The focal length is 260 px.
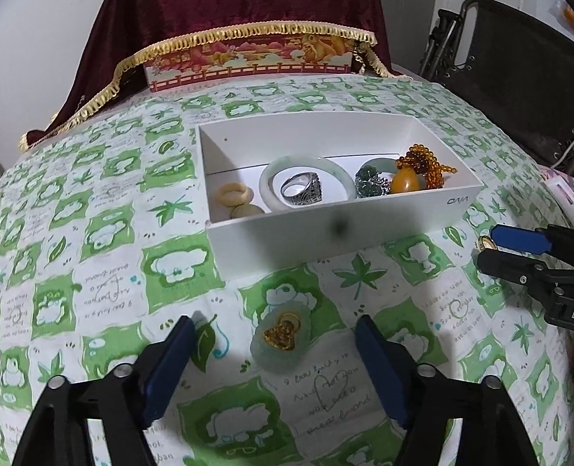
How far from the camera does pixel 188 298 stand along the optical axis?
0.122 meters

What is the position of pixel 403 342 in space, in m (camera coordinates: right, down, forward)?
(0.061, 0.056, 0.114)

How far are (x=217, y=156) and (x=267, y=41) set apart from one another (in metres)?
0.343

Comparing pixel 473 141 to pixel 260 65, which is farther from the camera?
pixel 260 65

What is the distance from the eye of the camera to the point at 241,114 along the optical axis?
0.262 meters

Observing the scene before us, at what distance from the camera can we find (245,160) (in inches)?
7.34

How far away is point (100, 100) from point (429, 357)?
1.753ft

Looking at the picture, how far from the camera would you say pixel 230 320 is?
0.118 m

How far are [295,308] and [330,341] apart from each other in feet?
0.080

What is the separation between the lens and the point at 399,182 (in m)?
0.166

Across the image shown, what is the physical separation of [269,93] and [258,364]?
0.319m

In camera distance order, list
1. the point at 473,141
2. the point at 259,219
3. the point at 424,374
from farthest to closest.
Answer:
the point at 473,141 → the point at 259,219 → the point at 424,374

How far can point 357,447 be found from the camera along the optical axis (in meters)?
0.079

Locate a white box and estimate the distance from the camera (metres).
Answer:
(329, 235), 0.129 metres

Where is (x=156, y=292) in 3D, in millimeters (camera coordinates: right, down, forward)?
(-70, 31, 122)

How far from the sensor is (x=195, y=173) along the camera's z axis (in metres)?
0.185

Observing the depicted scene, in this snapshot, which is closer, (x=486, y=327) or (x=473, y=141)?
(x=486, y=327)

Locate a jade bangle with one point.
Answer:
[304,161]

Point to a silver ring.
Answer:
(302, 188)

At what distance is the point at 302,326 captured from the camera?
0.119 metres

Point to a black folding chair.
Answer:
[525, 73]
